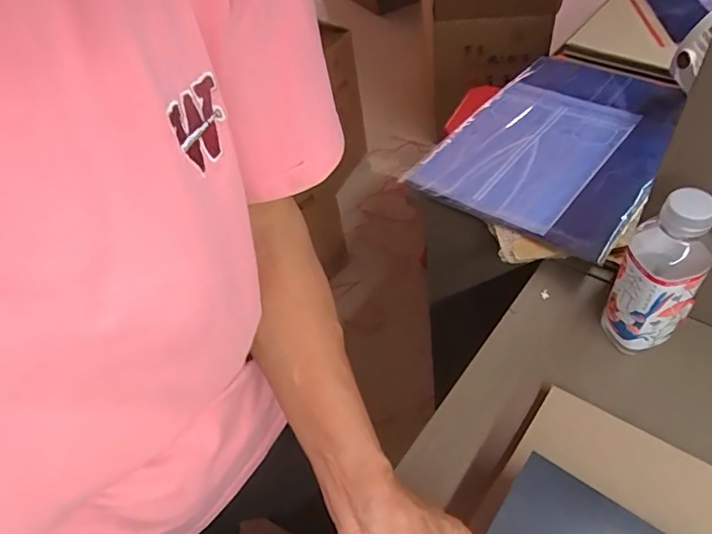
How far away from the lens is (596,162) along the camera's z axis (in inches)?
25.52

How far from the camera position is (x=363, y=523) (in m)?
0.314

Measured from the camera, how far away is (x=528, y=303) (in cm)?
56.3

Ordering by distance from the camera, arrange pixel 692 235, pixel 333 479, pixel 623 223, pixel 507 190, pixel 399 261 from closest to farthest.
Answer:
pixel 333 479 → pixel 692 235 → pixel 623 223 → pixel 507 190 → pixel 399 261

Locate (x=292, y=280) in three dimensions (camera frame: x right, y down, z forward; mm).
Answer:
(-41, 11, 359)

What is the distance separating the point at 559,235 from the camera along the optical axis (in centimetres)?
58.1

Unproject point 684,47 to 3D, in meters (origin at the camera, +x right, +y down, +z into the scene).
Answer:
(0.431, -0.287, 0.633)

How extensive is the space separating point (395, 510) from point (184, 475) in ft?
0.467

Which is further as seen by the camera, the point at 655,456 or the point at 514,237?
the point at 514,237

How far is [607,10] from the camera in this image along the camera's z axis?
0.990 metres

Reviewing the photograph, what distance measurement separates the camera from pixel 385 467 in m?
0.328

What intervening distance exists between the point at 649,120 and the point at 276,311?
0.635 metres

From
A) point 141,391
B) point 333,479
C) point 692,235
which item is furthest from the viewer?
point 692,235

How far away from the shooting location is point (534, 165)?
0.685m

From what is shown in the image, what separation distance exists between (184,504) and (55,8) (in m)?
0.308

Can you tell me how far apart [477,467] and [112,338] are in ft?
1.188

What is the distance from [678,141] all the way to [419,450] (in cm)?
36.7

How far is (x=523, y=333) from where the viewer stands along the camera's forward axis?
1.768ft

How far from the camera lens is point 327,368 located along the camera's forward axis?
34.8cm

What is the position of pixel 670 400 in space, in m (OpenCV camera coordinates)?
(0.311, 0.131, 0.452)

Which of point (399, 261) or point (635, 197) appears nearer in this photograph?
point (635, 197)

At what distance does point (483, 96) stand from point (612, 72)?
1054 mm

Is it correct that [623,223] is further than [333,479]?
Yes
